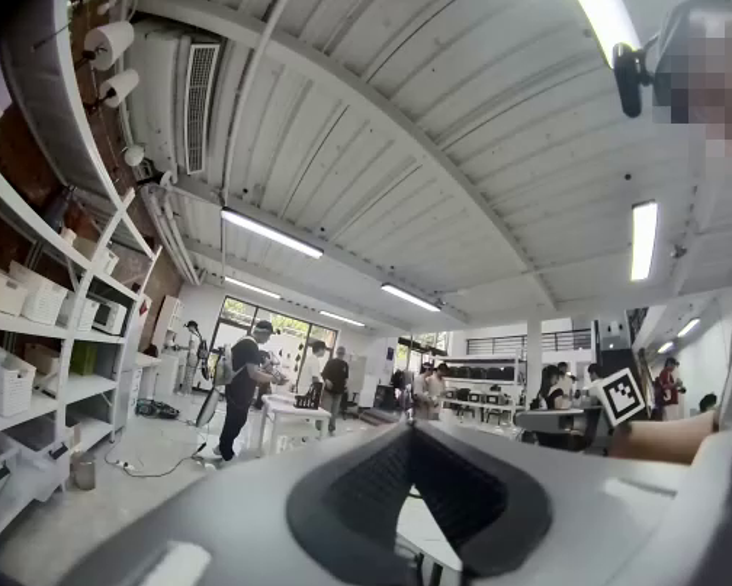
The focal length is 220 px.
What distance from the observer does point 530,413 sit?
0.224m

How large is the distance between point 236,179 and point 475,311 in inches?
184.68

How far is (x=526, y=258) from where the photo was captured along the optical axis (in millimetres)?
2195

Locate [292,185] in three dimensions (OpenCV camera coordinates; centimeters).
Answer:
(-79.0, -113.2, 222.7)

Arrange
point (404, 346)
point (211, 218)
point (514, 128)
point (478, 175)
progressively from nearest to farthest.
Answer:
point (514, 128) < point (478, 175) < point (211, 218) < point (404, 346)

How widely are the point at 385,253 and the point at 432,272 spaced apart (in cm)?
80.2

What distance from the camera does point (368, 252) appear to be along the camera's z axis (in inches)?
124.88

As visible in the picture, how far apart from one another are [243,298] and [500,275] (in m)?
5.850

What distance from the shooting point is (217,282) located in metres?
5.273

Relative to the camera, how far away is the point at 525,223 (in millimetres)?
1853

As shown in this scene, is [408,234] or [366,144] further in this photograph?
[408,234]

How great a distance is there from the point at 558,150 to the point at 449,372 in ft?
13.045

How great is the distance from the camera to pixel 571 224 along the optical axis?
1.615 m

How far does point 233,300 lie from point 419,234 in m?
5.049

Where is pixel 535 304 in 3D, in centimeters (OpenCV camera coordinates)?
(312.6, 15.6, 333.4)

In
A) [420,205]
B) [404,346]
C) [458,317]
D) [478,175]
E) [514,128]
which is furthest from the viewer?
[404,346]

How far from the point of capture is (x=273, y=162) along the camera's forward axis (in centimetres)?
197.2

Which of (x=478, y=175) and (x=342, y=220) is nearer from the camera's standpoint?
(x=478, y=175)

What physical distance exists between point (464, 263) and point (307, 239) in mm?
2174

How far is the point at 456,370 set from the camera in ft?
12.801

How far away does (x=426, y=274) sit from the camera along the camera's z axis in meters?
3.359

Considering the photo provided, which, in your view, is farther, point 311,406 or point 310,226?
point 310,226

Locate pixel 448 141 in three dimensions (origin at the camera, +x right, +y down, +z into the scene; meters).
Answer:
(0.566, -1.154, 1.416)
